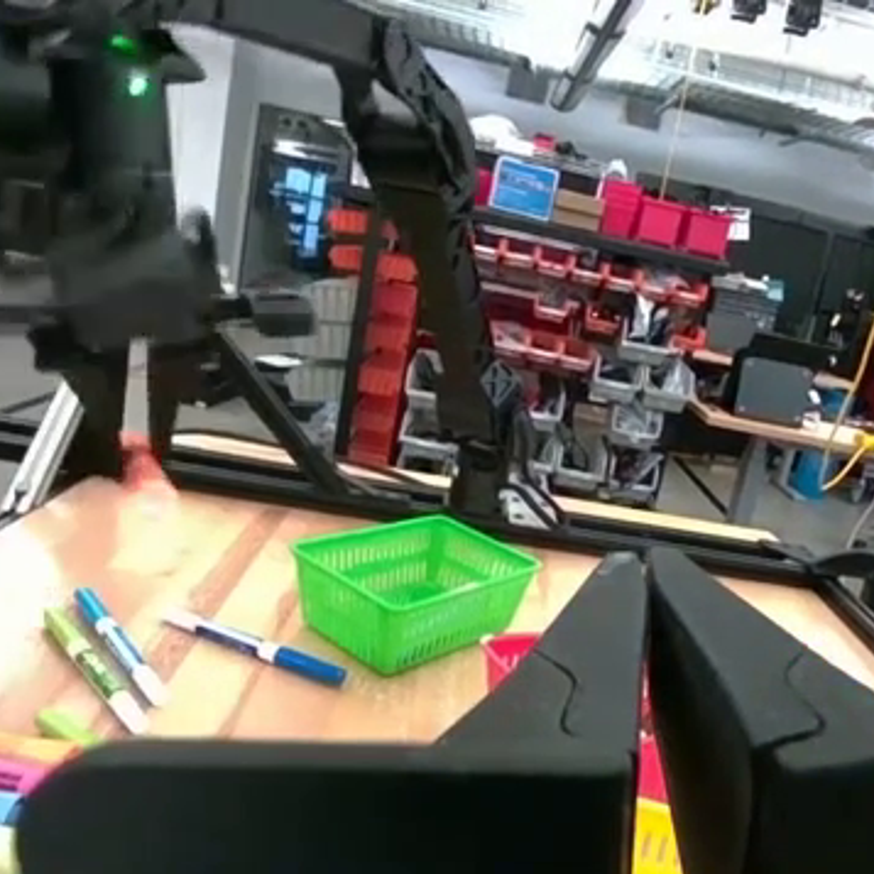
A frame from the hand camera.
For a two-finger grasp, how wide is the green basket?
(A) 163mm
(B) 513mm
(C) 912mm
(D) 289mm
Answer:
(A) 163mm
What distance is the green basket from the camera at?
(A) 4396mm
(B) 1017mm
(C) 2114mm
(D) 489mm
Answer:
(D) 489mm
